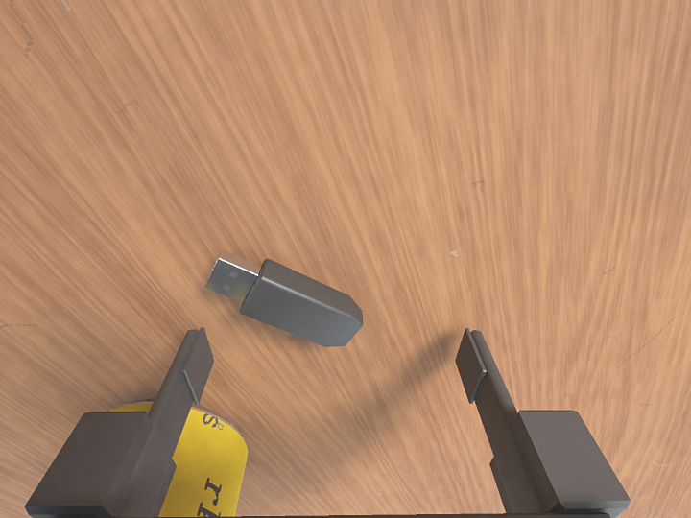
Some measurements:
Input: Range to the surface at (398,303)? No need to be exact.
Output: 11 cm.
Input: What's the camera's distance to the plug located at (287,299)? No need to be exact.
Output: 10 cm.
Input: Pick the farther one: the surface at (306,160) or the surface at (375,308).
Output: The surface at (375,308).
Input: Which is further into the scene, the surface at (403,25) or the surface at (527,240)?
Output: The surface at (527,240).
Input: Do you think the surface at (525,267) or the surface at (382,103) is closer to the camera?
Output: The surface at (382,103).
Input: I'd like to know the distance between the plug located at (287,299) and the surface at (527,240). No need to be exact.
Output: 7 cm.
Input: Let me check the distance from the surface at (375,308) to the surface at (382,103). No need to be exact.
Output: 6 cm.
